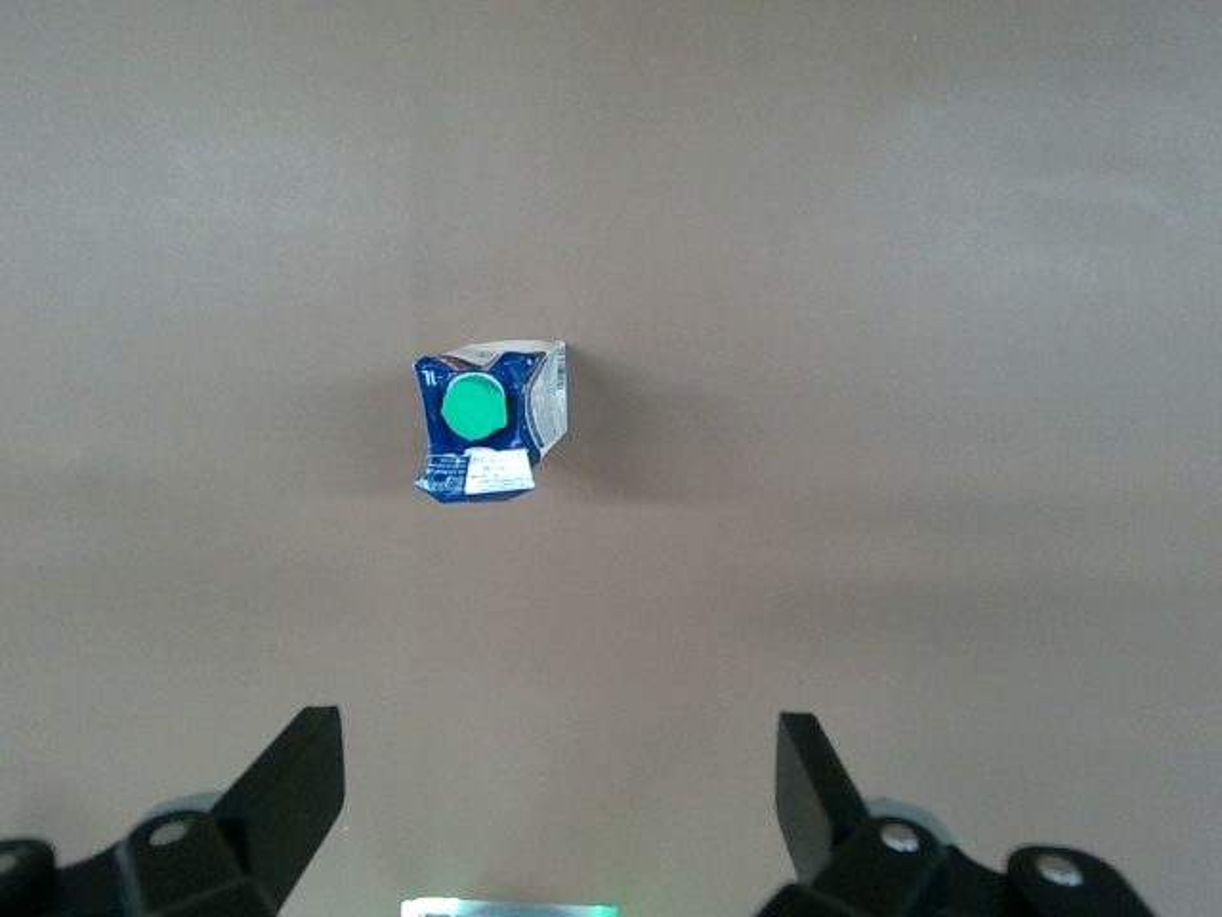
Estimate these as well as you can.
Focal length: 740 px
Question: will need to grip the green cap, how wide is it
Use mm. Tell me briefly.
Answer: Side to side, the width of the green cap is about 34mm.

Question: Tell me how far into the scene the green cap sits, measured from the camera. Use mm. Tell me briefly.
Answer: In this image, the depth of the green cap is roughly 373mm.

